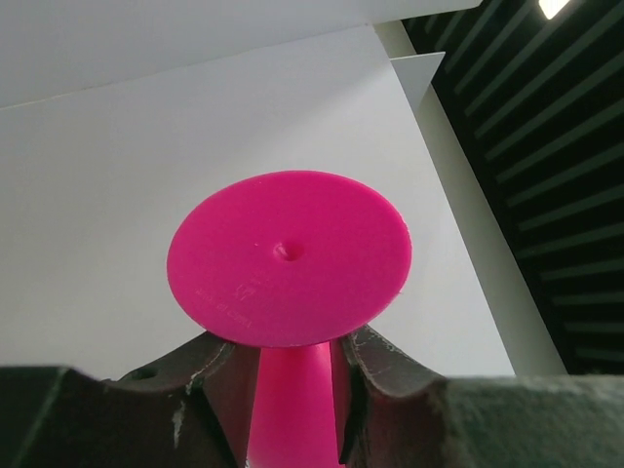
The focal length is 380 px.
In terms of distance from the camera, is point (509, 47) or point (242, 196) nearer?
point (242, 196)

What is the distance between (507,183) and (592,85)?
65.4 centimetres

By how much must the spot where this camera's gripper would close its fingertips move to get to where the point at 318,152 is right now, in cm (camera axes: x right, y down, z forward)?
(1.1, -18.9, 58.7)

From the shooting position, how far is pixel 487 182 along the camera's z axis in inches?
86.93

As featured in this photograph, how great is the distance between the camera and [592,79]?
152.1 cm

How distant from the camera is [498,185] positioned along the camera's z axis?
2.157m

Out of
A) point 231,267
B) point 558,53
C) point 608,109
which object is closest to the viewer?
point 231,267

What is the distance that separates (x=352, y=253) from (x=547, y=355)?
2394 mm

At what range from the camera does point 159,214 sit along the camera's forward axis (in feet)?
2.175

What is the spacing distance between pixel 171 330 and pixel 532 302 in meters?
2.092

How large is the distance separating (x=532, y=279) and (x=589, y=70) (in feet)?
3.561

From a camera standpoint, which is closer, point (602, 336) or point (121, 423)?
point (121, 423)

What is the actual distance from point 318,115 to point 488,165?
68.61 inches

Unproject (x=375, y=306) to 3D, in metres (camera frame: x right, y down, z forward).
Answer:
(0.014, 0.017, 0.092)

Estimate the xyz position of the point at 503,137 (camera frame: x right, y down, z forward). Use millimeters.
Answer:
(1003, -534, 2023)

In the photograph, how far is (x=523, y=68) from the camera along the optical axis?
5.880 ft

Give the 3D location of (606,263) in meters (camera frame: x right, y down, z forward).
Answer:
(1.308, 0.119, 1.690)

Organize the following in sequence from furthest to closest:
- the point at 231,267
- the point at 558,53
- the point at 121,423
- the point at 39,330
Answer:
the point at 558,53 → the point at 39,330 → the point at 231,267 → the point at 121,423

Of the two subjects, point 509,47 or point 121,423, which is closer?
point 121,423

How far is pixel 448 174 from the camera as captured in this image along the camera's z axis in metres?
2.223

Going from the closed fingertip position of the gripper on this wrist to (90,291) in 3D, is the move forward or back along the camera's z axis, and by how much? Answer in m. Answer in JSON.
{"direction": "forward", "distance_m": 0.466}

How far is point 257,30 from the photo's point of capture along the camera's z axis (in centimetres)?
71.7

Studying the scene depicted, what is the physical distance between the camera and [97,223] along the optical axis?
642 millimetres

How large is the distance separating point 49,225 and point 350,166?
539 mm

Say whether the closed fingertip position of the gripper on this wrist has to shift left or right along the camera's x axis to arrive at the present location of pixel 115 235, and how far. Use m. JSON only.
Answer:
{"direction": "left", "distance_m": 0.335}

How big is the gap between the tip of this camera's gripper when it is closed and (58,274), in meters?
0.623

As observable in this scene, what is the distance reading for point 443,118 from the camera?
231.5cm
